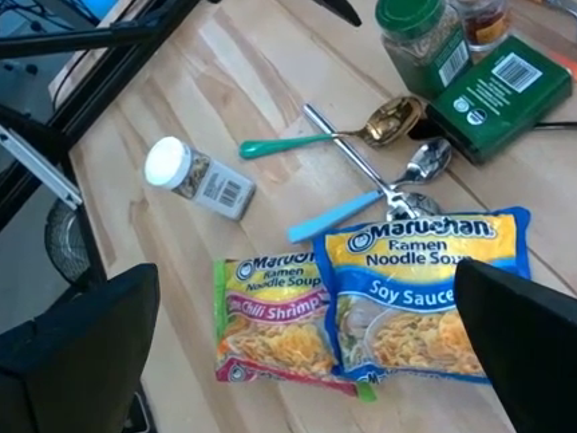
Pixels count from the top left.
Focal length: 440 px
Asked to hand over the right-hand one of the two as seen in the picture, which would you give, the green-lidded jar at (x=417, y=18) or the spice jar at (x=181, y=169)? the green-lidded jar
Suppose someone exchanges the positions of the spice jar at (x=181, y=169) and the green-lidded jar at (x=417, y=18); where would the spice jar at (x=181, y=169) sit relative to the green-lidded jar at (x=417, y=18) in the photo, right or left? right
